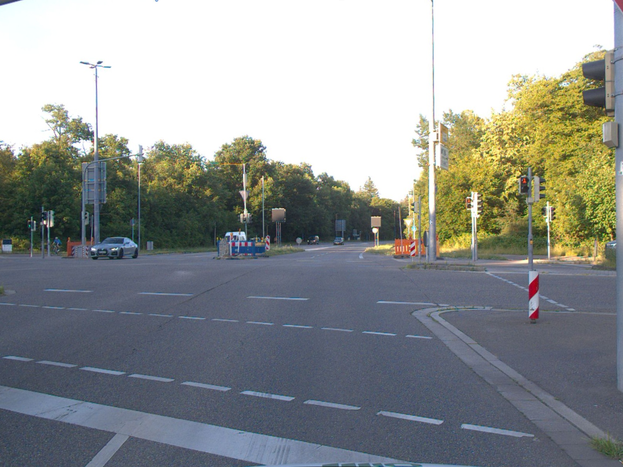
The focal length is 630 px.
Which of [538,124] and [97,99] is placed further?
[538,124]

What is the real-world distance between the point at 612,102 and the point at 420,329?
4516 mm

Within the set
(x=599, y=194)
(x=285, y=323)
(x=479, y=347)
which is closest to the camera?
(x=479, y=347)

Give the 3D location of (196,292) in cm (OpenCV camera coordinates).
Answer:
(-282, 139, 1562)

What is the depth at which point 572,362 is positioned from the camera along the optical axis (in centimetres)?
711

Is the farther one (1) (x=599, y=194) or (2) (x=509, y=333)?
(1) (x=599, y=194)

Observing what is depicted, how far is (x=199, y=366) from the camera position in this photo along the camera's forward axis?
7.21 metres

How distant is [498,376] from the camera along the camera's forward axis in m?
6.69

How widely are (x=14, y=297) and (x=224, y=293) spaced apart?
493cm

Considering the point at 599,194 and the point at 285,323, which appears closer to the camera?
the point at 285,323

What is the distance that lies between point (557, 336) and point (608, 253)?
48.5ft

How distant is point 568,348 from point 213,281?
1269 cm

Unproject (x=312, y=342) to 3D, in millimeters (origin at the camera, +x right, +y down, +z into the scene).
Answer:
(22, 1418, 8617)

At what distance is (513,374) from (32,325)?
760 centimetres

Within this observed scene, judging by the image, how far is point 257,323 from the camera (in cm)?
1034

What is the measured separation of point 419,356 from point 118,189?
76.9 metres

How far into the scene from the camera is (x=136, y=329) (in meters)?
9.84

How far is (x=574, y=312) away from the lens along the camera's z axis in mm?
11242

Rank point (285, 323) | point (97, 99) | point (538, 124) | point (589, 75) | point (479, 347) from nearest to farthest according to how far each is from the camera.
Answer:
point (589, 75) → point (479, 347) → point (285, 323) → point (97, 99) → point (538, 124)

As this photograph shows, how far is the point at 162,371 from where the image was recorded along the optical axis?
6943 millimetres

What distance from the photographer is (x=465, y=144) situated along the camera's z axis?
7692 cm

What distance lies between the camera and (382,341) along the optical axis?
8.59 meters

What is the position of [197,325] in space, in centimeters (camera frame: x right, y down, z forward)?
(-180, 139, 1008)
